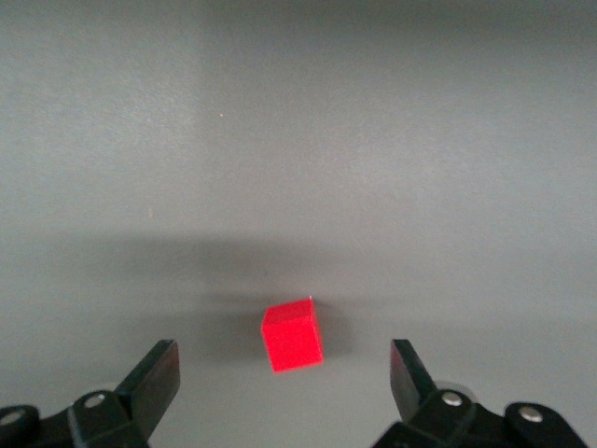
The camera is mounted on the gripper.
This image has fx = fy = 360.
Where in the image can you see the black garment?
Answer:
no black garment in view
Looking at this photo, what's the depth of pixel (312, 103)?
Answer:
25.0 centimeters
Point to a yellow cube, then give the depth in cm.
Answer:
yellow cube not found
